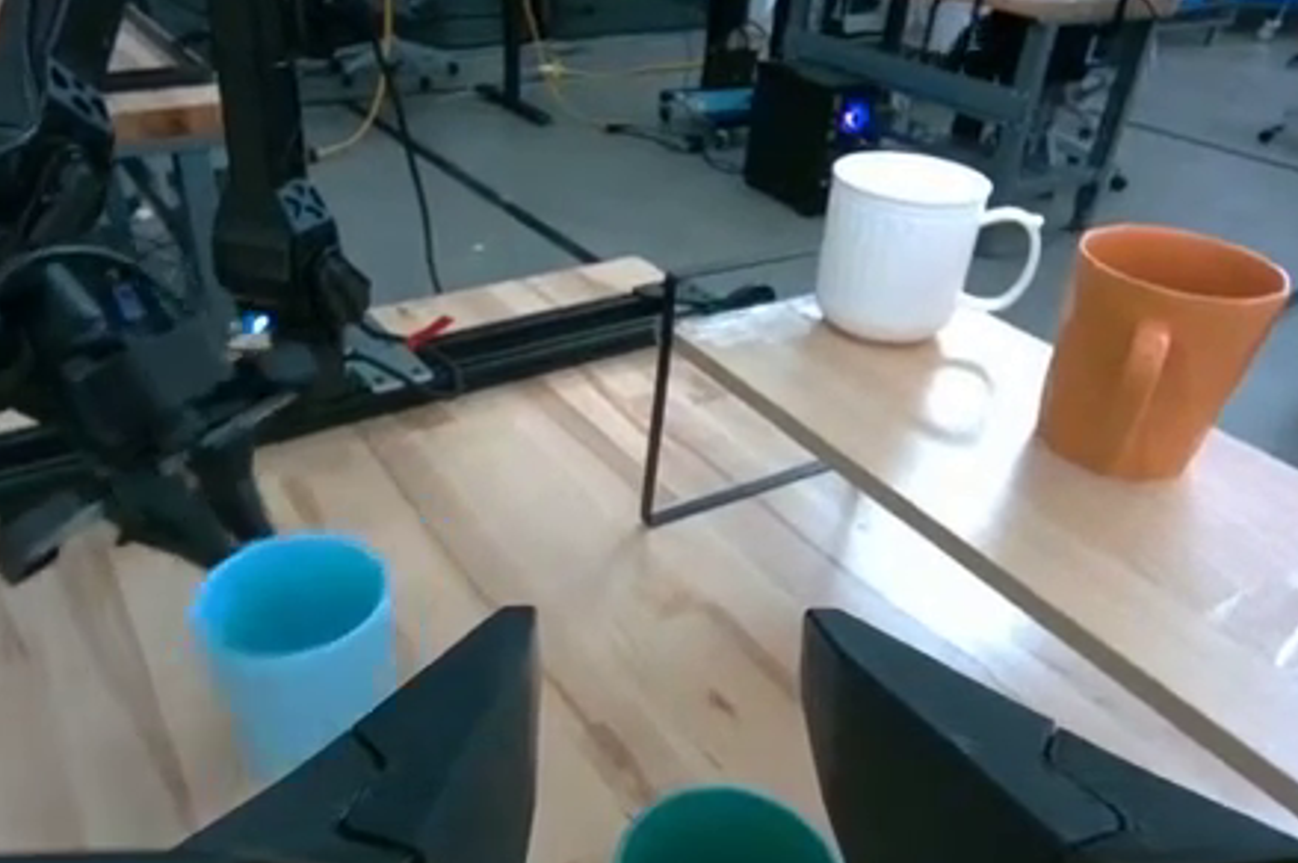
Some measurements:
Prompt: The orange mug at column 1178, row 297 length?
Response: 12.2 centimeters

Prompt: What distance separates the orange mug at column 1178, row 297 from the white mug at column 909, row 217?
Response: 15.1 centimeters

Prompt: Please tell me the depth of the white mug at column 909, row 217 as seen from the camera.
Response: 50.6 centimeters

